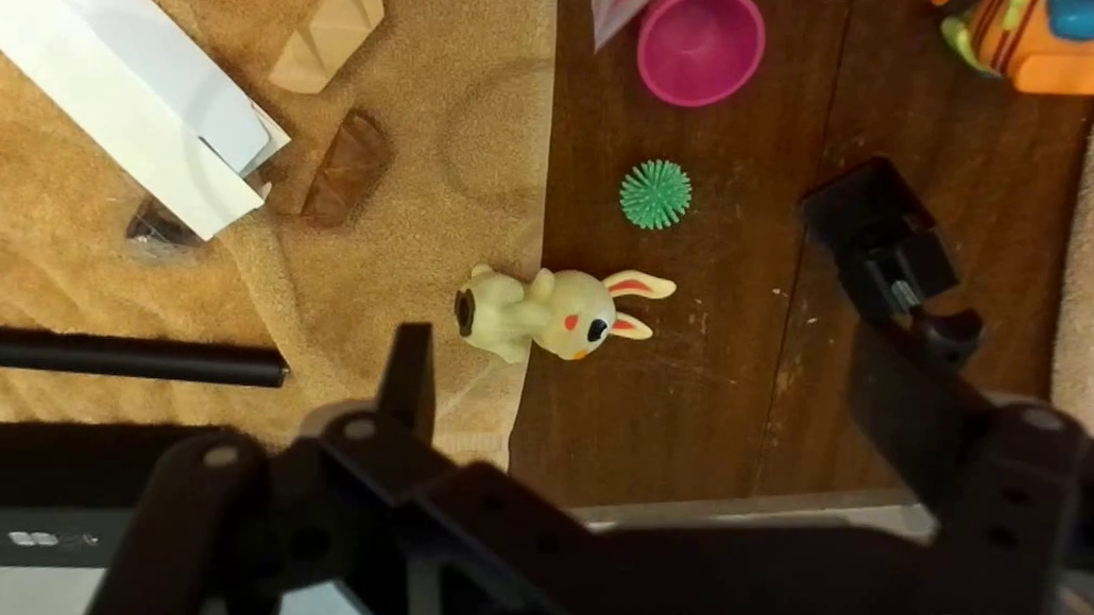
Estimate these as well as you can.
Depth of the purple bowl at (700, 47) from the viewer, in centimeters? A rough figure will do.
39 centimeters
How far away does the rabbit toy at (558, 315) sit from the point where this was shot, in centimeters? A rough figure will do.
46 centimeters
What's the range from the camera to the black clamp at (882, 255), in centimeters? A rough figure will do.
40 centimeters
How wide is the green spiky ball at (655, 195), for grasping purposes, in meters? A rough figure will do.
0.04 meters
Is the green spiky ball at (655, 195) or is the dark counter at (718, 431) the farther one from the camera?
The dark counter
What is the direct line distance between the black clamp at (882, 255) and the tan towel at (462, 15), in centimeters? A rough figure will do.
25 centimeters
